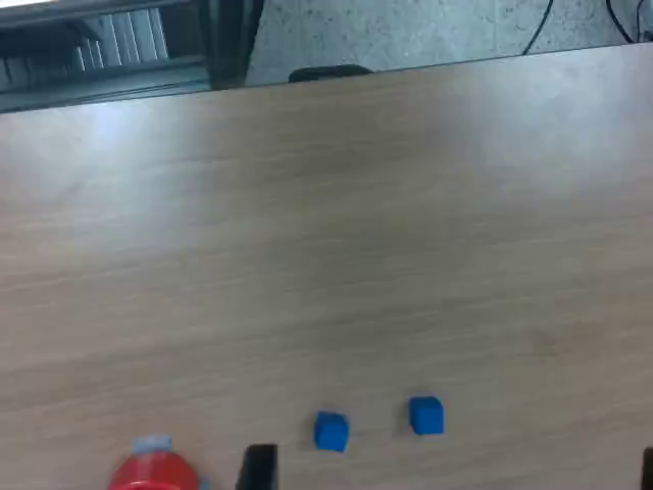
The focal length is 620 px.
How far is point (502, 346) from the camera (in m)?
0.60
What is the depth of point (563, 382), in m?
0.62
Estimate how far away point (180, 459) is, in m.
0.55
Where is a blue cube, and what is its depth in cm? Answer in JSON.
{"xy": [332, 428], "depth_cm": 55.7}
